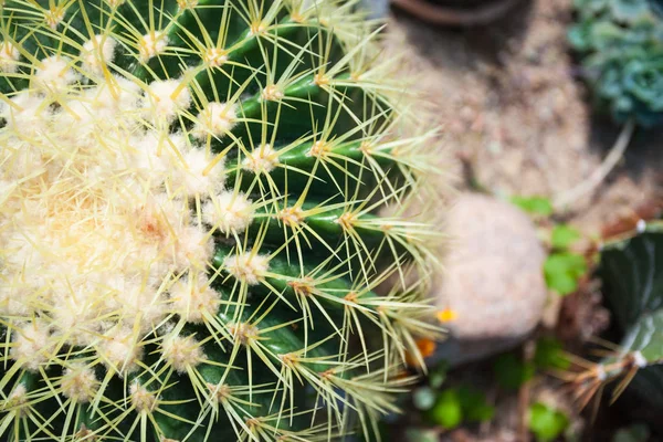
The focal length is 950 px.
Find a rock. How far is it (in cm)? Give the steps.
Location: (488, 277)
Endpoints: (482, 357), (493, 198)
Apparent size = √((493 - 482)² + (357 - 198)²) = 159 px
Actual size ≈ 11.1 cm
Depth = focal length × actual size / apparent size = 950 × 11.1 / 159 = 66.3 cm
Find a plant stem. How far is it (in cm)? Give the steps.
Location: (599, 171)
Endpoints: (557, 210), (634, 122)
Apparent size = √((634 - 557)² + (210 - 122)²) = 117 px
Actual size ≈ 9.5 cm
Depth = focal length × actual size / apparent size = 950 × 9.5 / 117 = 77.1 cm
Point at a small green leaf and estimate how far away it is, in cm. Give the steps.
Location: (512, 371)
Endpoints: (493, 366), (533, 376)
Apparent size = √((533 - 493)² + (376 - 366)²) = 41 px
Actual size ≈ 3.0 cm
Depth = focal length × actual size / apparent size = 950 × 3.0 / 41 = 69.5 cm
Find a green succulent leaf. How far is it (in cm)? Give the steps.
Location: (564, 271)
Endpoints: (553, 290), (576, 254)
Apparent size = √((576 - 553)² + (290 - 254)²) = 43 px
Actual size ≈ 3.1 cm
Depth = focal length × actual size / apparent size = 950 × 3.1 / 43 = 68.5 cm
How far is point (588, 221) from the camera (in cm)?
76.1
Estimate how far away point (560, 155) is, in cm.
77.8
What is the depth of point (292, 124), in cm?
46.7
